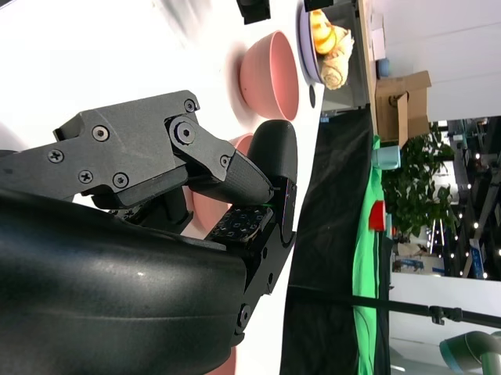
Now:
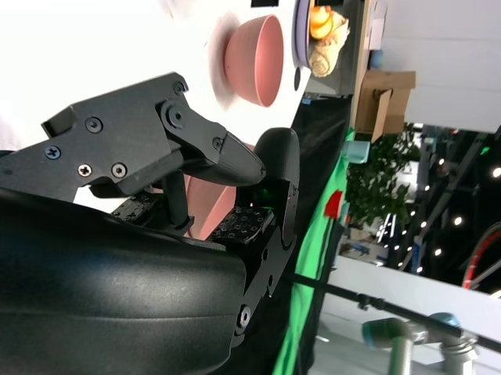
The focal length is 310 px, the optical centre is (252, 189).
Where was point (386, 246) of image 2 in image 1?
[440, 256]
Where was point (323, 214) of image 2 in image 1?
[368, 227]
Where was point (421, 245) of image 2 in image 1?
[480, 248]
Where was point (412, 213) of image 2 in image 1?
[460, 216]
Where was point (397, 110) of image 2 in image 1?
[418, 111]
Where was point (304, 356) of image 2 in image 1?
out of view
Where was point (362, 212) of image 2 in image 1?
[405, 224]
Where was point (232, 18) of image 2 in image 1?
[241, 45]
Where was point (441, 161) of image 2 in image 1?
[477, 155]
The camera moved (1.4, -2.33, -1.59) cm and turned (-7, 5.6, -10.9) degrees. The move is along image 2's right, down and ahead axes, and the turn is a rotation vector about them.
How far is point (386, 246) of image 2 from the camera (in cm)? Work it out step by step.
Match in image 1: (440, 256)
Lens distortion: small
With the camera's turn undone = (440, 256) rotated by (7, -5.6, 10.9) degrees = (386, 244)
Parallax in y = 244 − 246 = -2 px, too small to triangulate
Depth by eye ≈ 455.0 cm
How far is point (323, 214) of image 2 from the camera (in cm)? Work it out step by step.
Match in image 1: (368, 227)
Lens distortion: small
With the camera's turn undone = (368, 227) rotated by (7, -5.6, 10.9) degrees = (328, 206)
Parallax in y = 206 − 214 = -8 px, too small to triangulate
Depth by eye ≈ 96.5 cm
